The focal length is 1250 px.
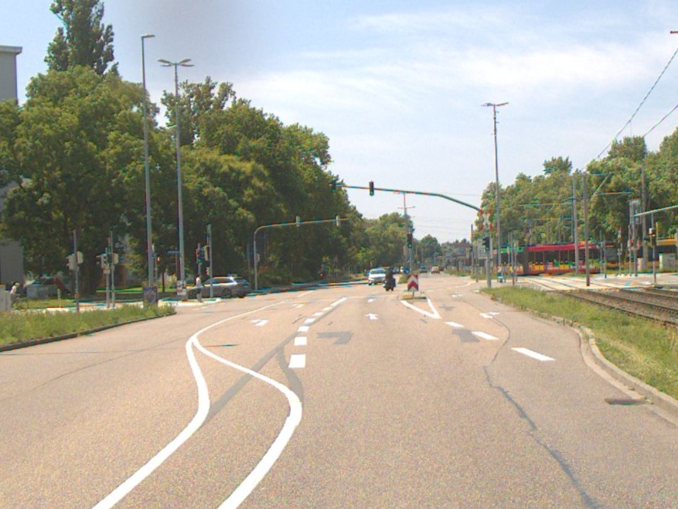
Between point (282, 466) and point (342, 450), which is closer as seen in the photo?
point (282, 466)

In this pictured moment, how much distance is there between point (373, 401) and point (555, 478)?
18.0 ft

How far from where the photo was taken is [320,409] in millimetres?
14018

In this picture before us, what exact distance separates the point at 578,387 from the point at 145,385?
6.33m

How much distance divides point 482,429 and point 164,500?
4329mm

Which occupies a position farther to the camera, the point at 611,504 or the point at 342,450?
the point at 342,450

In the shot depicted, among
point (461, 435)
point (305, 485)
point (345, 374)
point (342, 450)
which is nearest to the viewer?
point (305, 485)

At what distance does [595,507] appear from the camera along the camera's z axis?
7.93 metres

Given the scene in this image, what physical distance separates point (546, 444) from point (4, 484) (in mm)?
4549

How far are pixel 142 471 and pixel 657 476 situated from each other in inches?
155

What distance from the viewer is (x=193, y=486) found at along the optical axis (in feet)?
29.8

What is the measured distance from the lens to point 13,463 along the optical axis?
1076cm

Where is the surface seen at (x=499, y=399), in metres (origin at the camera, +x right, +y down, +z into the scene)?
(1.90, 1.64, 14.72)

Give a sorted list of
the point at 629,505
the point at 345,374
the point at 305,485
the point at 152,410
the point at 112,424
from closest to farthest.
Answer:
1. the point at 629,505
2. the point at 305,485
3. the point at 112,424
4. the point at 152,410
5. the point at 345,374

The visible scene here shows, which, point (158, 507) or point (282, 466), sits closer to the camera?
point (158, 507)

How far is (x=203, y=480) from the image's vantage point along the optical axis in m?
9.26

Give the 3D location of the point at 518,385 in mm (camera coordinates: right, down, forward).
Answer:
(2342, 1633, 16143)

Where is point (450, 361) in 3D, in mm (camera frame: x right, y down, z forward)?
(1825, 1672, 20398)

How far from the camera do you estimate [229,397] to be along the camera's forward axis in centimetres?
1557

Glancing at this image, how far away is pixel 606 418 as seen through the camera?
12681 millimetres

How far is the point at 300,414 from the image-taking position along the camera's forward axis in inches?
533

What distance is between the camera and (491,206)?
248ft

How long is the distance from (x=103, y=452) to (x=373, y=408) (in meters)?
3.77
